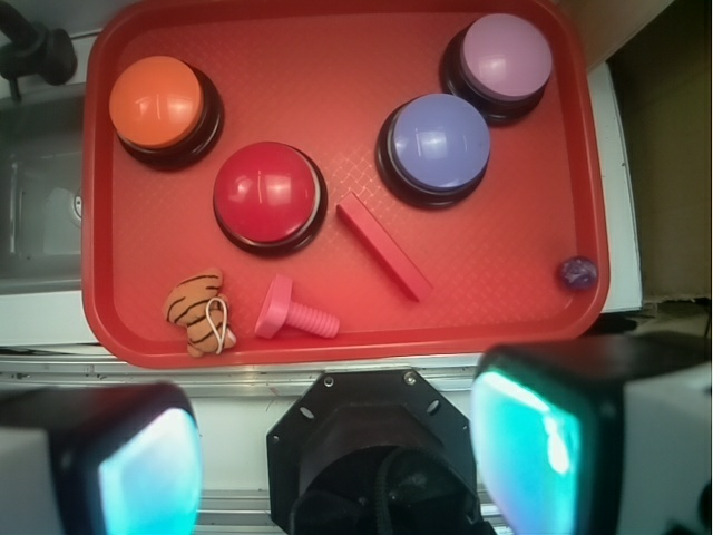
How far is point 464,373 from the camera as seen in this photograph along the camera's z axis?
276 mm

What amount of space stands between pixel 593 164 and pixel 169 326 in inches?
14.31

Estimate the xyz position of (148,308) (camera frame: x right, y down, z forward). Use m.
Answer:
(-0.145, 0.027, 0.277)

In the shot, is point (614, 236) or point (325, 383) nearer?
point (325, 383)

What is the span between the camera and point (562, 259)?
29.7 cm

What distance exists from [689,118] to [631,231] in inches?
4.05

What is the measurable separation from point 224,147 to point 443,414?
10.19 inches

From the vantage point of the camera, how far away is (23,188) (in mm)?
283

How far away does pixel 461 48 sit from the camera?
269 millimetres

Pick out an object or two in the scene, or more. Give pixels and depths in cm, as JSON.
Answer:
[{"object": "bolt", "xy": [292, 312], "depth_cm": 25.7}, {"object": "red rectangular block", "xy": [383, 247], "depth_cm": 25.8}]

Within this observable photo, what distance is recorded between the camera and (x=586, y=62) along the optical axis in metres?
0.298

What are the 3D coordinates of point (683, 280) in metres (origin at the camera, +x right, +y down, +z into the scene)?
(0.288, 0.006, 0.281)

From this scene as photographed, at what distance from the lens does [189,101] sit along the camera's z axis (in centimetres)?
25.3

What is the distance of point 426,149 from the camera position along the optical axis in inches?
10.11

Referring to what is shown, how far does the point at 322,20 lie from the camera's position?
297 millimetres

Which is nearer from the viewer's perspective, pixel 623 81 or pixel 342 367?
pixel 342 367

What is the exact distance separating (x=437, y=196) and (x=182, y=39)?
0.246 meters
